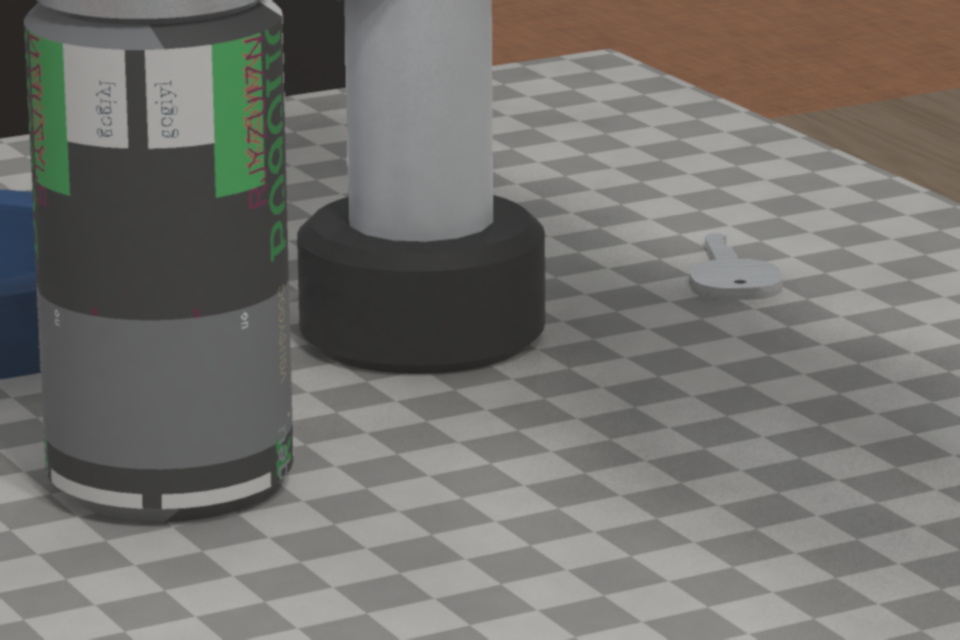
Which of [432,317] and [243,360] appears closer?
[243,360]

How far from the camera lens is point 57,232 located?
92.5 cm

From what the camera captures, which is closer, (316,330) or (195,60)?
(195,60)

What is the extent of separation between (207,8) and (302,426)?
0.486 feet

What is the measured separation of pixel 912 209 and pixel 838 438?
0.21m

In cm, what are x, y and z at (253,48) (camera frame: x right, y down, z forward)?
(-5.4, -6.5, 91.3)

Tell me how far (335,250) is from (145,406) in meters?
0.13

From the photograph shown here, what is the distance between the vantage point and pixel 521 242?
41.33 inches

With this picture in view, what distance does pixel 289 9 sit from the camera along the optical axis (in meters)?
1.52

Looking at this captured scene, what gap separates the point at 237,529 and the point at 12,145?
0.35 meters

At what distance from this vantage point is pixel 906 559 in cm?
91.9

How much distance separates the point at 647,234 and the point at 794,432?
6.93 inches

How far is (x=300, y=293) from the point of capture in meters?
1.06

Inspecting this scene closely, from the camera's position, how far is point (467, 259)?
1037mm

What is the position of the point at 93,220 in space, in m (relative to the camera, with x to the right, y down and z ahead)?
(-0.093, -0.024, 0.917)

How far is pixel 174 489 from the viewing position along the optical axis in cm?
93.6

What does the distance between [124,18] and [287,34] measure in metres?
0.62

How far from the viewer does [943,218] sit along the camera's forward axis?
3.867ft

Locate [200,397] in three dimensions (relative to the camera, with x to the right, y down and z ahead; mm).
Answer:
(-68, 19, 930)

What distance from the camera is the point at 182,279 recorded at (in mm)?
919

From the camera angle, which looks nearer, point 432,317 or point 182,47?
point 182,47
